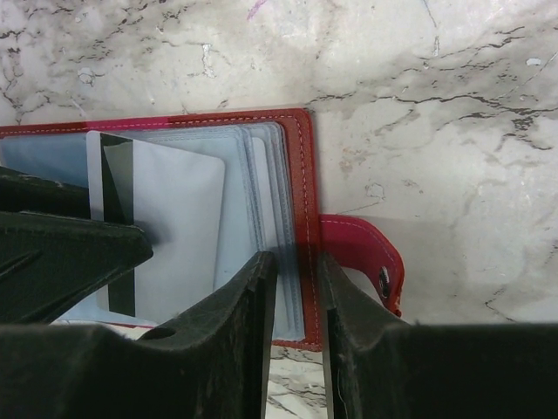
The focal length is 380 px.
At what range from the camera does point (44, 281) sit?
137 millimetres

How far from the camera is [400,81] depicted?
12.1 centimetres

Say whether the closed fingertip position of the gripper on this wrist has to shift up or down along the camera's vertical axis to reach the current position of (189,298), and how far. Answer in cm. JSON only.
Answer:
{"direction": "down", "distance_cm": 2.0}

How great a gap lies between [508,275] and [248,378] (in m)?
0.099

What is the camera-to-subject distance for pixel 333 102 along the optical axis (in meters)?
0.131

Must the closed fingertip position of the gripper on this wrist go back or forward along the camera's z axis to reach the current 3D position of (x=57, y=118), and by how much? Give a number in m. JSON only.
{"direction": "forward", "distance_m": 0.029}

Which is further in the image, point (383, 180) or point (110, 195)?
point (110, 195)

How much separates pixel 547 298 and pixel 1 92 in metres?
0.247

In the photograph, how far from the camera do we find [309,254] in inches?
5.93

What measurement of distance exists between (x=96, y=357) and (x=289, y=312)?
0.436 ft

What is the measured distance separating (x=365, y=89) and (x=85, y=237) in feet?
0.362

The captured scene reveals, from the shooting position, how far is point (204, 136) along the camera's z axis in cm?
14.6

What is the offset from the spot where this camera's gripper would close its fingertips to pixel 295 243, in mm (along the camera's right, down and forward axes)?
(0, -6, 1)

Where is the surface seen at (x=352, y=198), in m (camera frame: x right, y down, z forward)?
(0.028, -0.004, 0.141)

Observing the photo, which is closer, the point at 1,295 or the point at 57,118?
the point at 1,295

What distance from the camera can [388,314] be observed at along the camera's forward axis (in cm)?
8.3

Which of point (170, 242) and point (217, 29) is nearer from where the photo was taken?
point (217, 29)

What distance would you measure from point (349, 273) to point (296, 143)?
0.056m

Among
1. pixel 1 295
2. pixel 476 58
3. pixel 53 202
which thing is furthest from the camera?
pixel 53 202

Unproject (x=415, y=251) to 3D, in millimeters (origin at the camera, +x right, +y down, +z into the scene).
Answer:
(51, 16, 138)

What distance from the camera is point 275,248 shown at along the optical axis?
0.503 ft

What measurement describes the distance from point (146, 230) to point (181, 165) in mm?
34

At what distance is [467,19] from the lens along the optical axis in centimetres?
10.9

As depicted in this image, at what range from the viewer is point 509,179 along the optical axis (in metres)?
0.119

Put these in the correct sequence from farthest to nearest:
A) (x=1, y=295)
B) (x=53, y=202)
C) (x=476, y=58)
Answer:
1. (x=53, y=202)
2. (x=1, y=295)
3. (x=476, y=58)

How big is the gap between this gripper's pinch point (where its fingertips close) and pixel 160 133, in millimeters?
73

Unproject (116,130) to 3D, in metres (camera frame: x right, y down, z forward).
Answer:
(-0.067, -0.033, 0.163)
